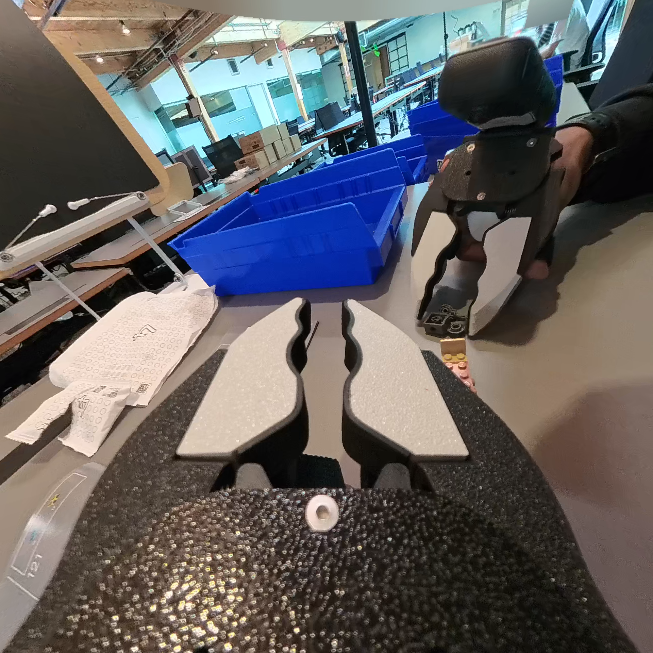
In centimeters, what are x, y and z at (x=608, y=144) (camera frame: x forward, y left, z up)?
(23.9, -24.7, 15.9)

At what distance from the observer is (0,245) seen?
13.68 inches

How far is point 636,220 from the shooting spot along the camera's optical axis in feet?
0.87

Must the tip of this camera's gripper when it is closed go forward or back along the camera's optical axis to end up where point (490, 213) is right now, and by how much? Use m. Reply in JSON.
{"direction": "forward", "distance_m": 0.077}

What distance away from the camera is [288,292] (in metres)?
0.38

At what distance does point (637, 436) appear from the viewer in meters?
0.14

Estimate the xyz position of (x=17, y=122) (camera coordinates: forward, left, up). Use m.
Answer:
(0.363, 0.408, 0.270)

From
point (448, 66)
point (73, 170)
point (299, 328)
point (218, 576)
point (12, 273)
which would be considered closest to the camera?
point (218, 576)

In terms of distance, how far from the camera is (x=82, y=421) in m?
0.28

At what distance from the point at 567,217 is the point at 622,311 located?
165 mm

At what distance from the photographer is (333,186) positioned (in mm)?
453

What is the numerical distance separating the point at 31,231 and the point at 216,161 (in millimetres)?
2807

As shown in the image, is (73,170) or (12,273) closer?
(12,273)

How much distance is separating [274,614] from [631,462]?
18.6 cm

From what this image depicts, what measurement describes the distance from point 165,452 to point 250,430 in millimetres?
19

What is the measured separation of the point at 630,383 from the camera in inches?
6.34

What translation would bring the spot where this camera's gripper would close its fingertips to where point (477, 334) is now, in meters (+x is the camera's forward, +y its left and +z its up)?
(0.081, -0.124, -0.018)

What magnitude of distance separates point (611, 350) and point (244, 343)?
0.755 feet

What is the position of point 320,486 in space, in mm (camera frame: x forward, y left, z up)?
(169, 4, -99)

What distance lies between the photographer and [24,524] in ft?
0.73

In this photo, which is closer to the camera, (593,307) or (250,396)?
(250,396)

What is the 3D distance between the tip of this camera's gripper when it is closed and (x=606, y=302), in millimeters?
222

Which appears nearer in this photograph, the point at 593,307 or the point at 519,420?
the point at 519,420

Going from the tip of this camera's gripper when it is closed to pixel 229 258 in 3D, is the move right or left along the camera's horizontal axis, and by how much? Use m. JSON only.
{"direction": "left", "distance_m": 0.129}

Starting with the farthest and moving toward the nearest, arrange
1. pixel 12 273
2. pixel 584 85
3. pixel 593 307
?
pixel 584 85 → pixel 12 273 → pixel 593 307

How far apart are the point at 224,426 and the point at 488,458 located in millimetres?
62

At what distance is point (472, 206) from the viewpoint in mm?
220
